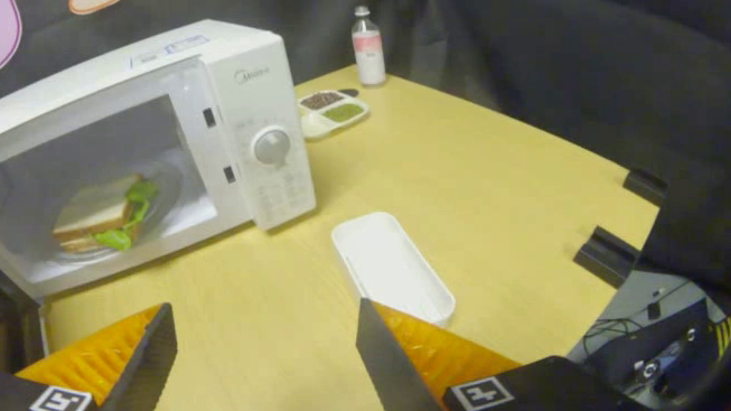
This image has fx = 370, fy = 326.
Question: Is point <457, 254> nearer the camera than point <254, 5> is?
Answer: Yes

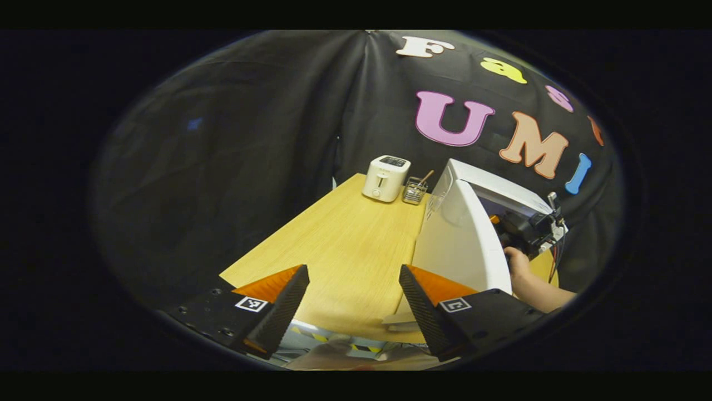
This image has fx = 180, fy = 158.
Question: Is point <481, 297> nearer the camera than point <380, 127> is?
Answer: Yes

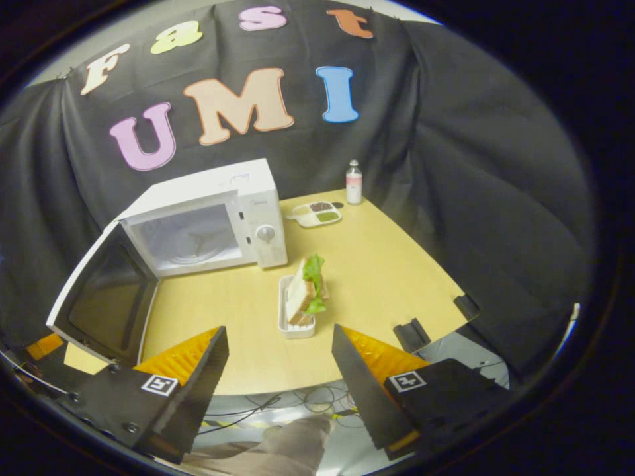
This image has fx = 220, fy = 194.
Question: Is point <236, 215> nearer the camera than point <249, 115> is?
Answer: Yes

